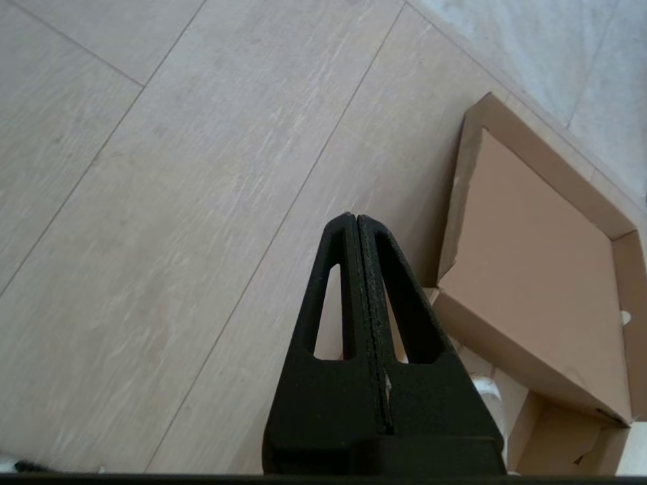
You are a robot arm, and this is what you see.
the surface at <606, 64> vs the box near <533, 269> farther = the surface at <606, 64>
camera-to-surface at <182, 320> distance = 392 millimetres
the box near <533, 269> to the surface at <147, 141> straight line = 406 millimetres
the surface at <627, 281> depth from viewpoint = 559 millimetres
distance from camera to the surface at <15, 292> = 343 millimetres
